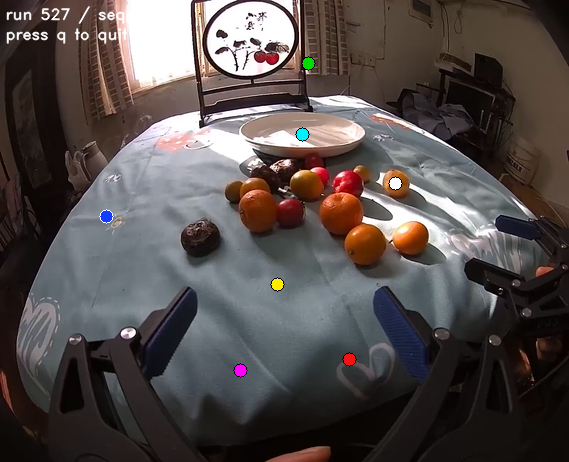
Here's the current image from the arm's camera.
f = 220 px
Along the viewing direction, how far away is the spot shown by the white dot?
262 mm.
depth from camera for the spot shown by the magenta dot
Close to 117 mm.
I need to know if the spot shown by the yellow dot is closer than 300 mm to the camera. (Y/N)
Y
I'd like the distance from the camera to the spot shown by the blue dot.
Its depth is about 270 mm.
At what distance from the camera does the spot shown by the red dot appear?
Maybe 118 mm.
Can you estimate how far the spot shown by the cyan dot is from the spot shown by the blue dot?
Just about 422 mm.
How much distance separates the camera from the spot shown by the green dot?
Its depth is about 905 mm.
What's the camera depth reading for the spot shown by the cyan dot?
Estimated at 453 mm.
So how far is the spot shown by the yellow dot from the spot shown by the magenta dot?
The distance is about 81 mm.
